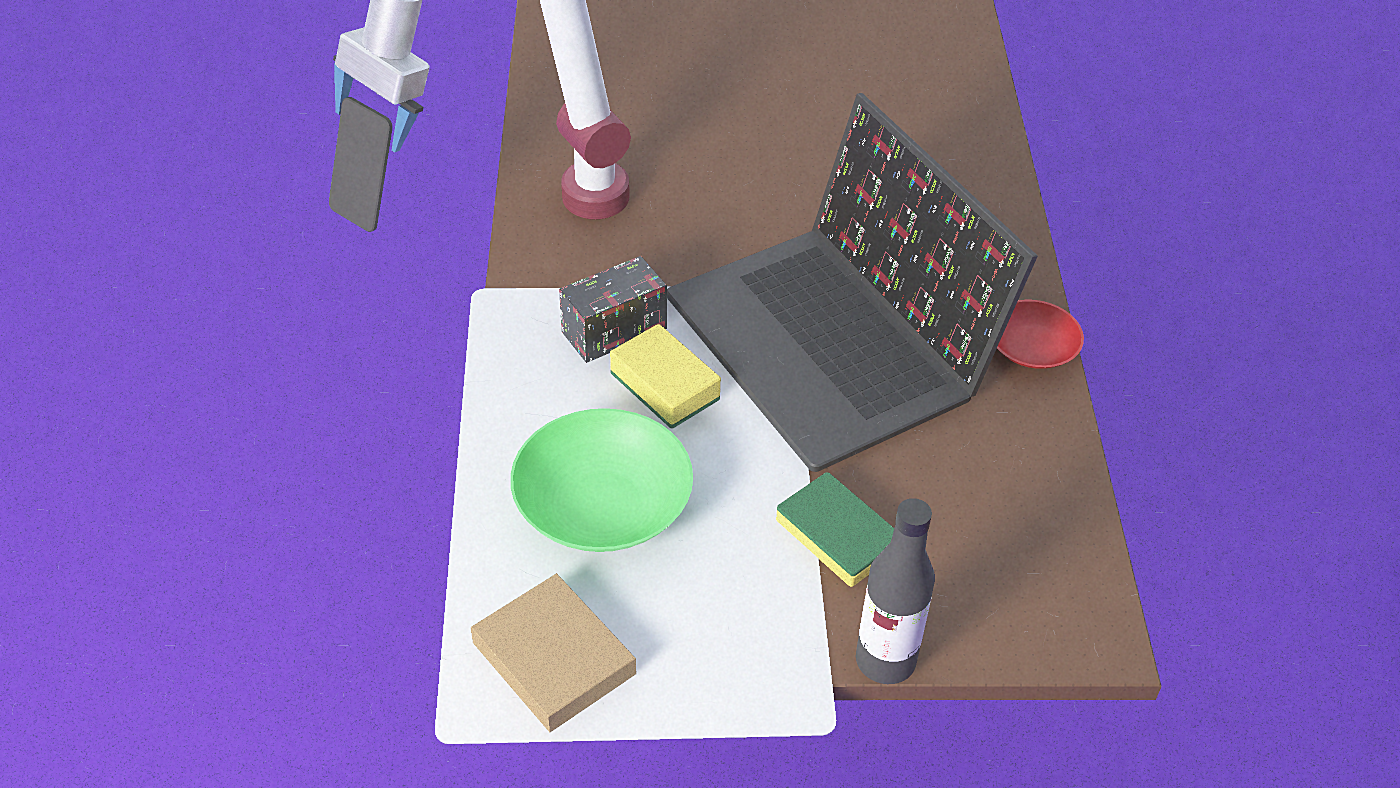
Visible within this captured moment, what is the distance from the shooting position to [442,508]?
271.9 cm

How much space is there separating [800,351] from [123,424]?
1.528 metres

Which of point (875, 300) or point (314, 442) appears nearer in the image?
point (875, 300)

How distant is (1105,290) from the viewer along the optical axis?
312.2 centimetres

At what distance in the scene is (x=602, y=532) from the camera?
165.0 centimetres

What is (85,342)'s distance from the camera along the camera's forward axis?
2967 mm

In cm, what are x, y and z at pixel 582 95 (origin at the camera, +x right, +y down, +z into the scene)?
(-13.7, -34.9, 185.8)

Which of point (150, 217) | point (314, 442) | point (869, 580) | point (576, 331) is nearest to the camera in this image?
point (869, 580)

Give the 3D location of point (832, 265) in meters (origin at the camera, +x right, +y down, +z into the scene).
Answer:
(0.160, -0.155, 1.920)

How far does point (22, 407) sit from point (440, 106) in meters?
1.109

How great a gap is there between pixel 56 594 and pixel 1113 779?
1698 millimetres

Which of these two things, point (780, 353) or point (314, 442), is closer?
point (780, 353)

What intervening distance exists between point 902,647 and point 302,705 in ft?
4.181

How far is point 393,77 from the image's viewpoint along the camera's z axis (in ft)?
5.462

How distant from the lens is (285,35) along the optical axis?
3.637 metres

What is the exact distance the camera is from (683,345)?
1.791 m

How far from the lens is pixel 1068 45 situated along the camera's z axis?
12.066 ft

